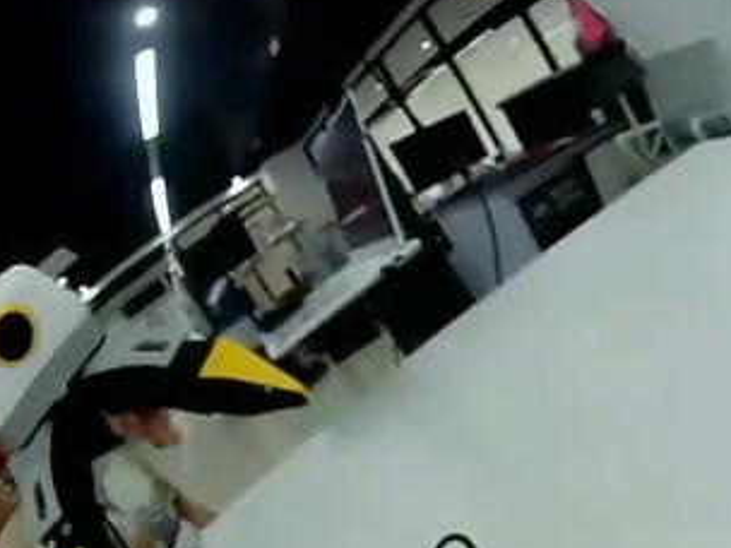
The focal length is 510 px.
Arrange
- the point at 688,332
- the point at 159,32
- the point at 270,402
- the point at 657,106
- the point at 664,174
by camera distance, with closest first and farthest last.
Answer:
1. the point at 270,402
2. the point at 688,332
3. the point at 664,174
4. the point at 657,106
5. the point at 159,32

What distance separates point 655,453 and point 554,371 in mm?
164

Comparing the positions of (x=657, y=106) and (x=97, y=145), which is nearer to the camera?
(x=657, y=106)

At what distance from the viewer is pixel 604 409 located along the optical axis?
0.318 meters

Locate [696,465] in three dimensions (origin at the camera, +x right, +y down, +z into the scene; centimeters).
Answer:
(17.6, 10.0, 21.7)

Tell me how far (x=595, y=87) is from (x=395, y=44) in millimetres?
2871

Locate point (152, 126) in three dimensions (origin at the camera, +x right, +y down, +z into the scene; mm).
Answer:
(-1598, -1121, 3437)

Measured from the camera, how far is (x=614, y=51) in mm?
2085

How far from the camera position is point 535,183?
2138 millimetres

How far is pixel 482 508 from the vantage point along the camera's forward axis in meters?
0.300

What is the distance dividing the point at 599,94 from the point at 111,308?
534.2cm

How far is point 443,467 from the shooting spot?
37.5 centimetres

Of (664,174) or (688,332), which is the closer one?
(688,332)

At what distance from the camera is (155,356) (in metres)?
0.214

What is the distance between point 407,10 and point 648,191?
3.957m

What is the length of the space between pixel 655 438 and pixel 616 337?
0.505 feet

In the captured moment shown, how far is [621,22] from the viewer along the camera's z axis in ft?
6.744

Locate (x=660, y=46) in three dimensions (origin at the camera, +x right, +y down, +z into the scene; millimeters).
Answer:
(1285, -1148, 1945)

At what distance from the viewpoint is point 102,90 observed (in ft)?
9.686

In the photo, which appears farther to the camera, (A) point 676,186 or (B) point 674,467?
(A) point 676,186

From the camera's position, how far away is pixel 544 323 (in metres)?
0.516

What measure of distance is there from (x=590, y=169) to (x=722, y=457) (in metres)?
2.250

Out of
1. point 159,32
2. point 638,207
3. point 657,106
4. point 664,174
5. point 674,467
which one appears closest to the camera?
point 674,467
